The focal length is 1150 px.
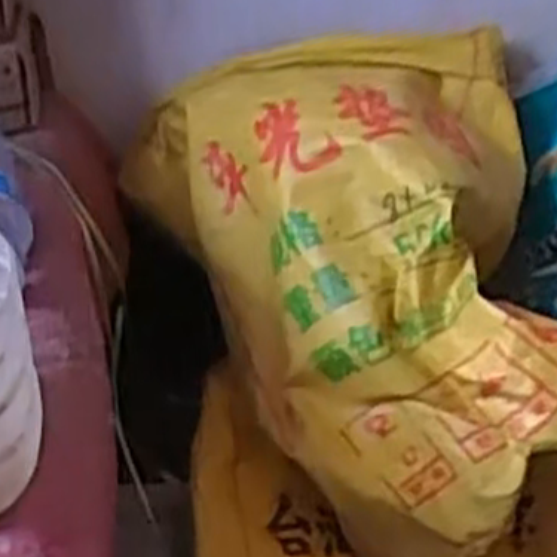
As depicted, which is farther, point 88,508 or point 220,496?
point 220,496

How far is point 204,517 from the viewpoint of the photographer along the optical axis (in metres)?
0.974

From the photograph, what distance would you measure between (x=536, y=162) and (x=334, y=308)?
0.973ft

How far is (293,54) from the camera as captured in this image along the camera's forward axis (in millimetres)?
1061

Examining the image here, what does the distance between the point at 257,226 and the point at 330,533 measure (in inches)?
10.89

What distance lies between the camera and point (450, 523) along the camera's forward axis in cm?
93.8

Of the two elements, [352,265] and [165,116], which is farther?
[165,116]

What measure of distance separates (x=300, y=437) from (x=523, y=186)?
0.334 metres

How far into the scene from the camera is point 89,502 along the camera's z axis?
63.0 centimetres

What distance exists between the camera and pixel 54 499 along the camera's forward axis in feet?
2.014

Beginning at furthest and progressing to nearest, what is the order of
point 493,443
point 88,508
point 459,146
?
point 459,146 → point 493,443 → point 88,508

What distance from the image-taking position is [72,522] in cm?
60.9

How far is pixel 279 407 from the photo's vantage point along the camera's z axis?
3.214ft

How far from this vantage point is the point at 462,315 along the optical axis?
0.919 metres

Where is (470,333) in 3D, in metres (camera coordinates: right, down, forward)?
(0.148, 0.044, 0.913)

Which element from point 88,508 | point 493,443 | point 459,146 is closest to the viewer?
point 88,508

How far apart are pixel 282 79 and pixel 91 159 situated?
20.3 centimetres

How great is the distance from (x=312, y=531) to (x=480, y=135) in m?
0.404

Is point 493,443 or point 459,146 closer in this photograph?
point 493,443

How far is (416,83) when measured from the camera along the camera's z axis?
1.095m

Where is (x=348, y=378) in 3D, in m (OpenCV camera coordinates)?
(0.058, 0.084, 0.964)

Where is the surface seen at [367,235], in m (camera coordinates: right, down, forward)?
(0.073, -0.035, 0.967)

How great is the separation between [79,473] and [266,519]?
375 mm
